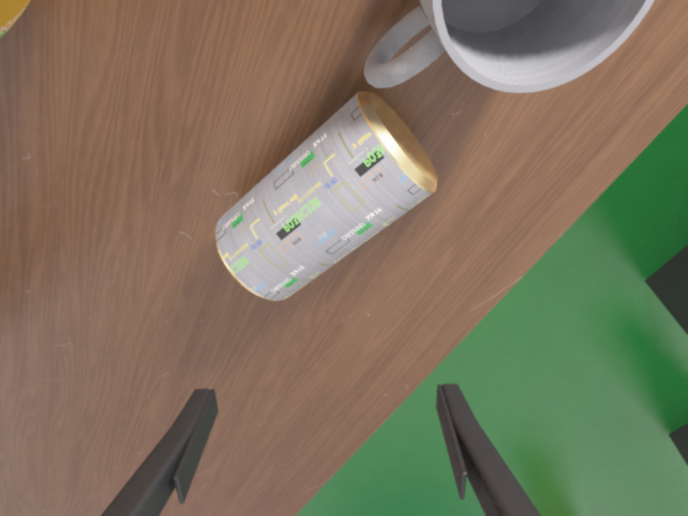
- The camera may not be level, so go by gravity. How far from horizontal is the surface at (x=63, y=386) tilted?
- 0 degrees
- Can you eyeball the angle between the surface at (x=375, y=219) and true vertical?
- 69 degrees
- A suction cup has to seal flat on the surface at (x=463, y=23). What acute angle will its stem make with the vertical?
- 0 degrees
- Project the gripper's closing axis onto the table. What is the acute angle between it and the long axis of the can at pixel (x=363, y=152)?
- 40 degrees
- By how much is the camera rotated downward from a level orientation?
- 50 degrees
